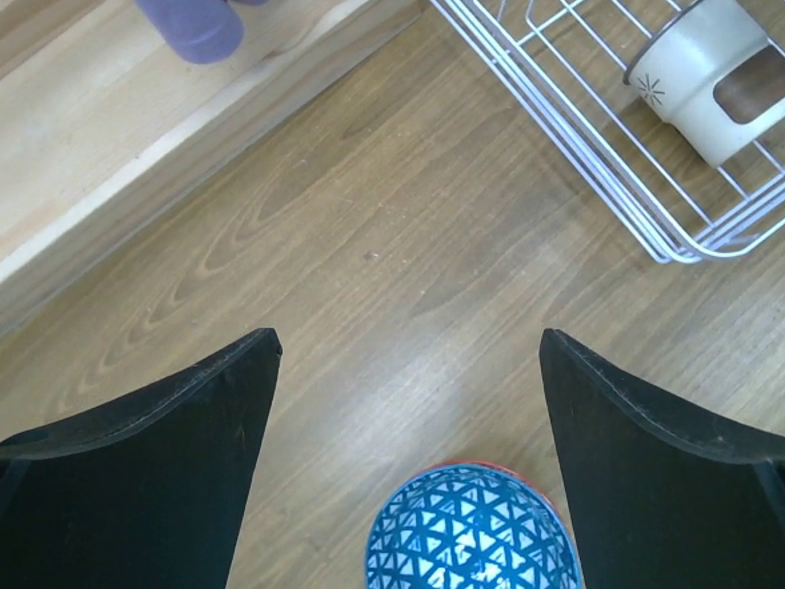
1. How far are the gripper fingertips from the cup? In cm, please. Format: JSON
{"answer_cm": 26.3}
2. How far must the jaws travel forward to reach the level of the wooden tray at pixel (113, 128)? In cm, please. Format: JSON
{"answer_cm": 31.2}
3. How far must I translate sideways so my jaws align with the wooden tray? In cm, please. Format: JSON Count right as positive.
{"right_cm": -27.3}
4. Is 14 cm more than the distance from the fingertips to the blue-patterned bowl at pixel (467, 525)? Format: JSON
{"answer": false}
